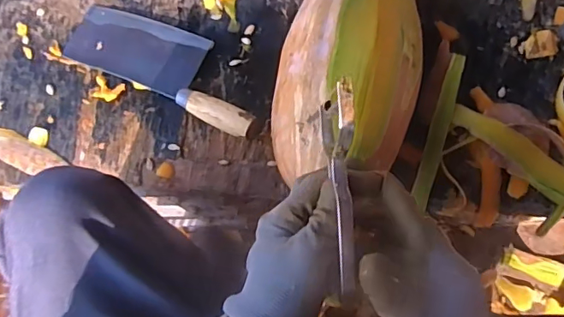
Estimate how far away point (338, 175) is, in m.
0.31
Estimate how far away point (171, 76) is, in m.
0.56
